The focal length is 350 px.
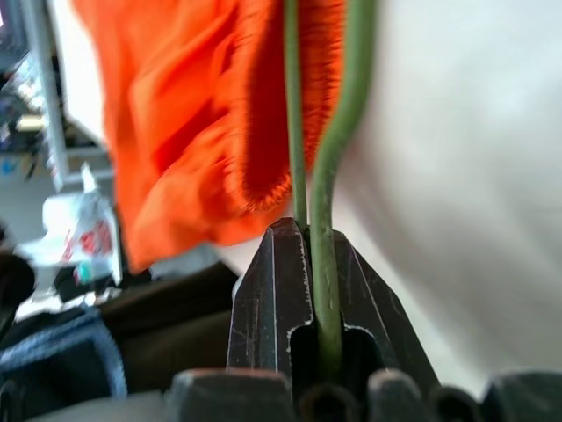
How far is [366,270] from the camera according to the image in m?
0.070

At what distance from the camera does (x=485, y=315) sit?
97 mm

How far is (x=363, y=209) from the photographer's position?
119mm

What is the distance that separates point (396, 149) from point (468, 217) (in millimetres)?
28

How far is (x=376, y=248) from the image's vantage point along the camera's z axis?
0.392 ft

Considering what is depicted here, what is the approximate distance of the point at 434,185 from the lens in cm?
9.7

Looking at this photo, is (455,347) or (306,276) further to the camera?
(455,347)

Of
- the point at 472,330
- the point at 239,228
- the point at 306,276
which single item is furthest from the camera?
the point at 239,228

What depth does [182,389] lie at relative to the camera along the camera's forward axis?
0.046 metres

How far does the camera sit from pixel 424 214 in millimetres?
102

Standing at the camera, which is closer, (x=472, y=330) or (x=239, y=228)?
(x=472, y=330)

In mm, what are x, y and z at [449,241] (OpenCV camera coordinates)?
(49, 9, 99)

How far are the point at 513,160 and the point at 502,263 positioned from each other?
27 mm

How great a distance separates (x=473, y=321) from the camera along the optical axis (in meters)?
0.100

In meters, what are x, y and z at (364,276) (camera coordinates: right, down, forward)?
(0.017, 0.013, 0.068)

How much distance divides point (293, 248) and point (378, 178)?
5.2 centimetres

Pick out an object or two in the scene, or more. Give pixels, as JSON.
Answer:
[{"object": "olive wire", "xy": [326, 219]}]

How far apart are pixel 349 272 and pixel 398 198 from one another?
1.91 inches
